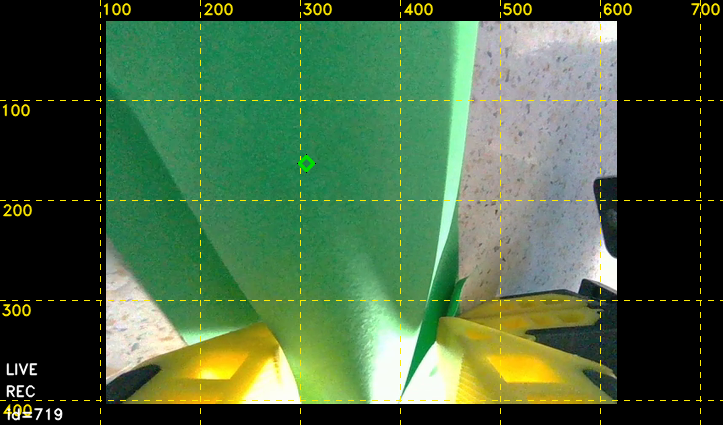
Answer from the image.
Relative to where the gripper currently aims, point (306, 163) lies 0.016 metres left and 0.046 metres up.
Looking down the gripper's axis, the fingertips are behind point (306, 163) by 0.014 metres.
